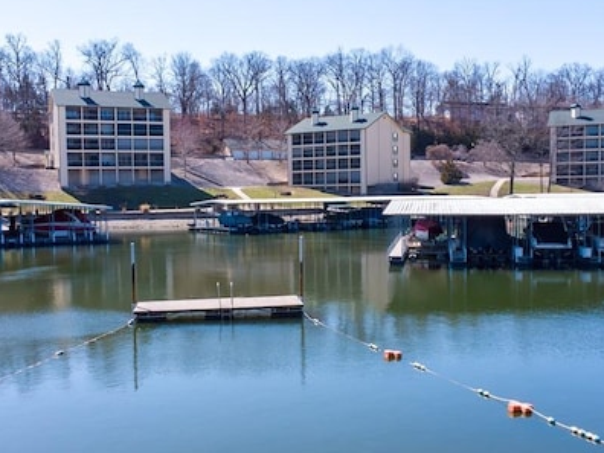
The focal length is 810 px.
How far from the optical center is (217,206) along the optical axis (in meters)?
70.5

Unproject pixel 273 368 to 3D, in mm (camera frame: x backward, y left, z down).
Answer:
(-20278, 705, 3539)

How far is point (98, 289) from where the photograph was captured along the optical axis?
33.5 metres

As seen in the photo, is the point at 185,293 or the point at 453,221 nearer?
the point at 185,293

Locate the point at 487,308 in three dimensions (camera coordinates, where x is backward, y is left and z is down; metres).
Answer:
(-27.73, -6.32, 2.81)

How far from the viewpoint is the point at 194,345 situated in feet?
74.6

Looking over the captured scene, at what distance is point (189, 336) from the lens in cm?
2387

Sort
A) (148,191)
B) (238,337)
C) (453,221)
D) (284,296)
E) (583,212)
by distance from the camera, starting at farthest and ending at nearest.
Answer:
(148,191)
(453,221)
(583,212)
(284,296)
(238,337)

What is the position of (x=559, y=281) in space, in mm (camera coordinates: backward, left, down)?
(-33217, -10501, 2244)

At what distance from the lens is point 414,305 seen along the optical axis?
2865 cm

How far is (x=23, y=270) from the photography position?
40.4 m

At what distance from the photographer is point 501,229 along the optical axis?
3994 cm

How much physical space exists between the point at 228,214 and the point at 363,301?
114 feet

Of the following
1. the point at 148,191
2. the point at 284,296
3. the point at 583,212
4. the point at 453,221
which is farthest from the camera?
the point at 148,191

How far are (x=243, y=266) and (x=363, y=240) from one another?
16.3m

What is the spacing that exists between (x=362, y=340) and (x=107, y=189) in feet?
185

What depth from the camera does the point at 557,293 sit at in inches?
1196

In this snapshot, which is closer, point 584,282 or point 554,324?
point 554,324

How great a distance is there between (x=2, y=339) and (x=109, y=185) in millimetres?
54914

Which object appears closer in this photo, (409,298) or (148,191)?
(409,298)

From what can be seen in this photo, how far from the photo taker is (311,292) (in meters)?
32.2

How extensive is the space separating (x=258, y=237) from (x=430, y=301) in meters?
30.6

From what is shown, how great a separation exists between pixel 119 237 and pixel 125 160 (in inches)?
835
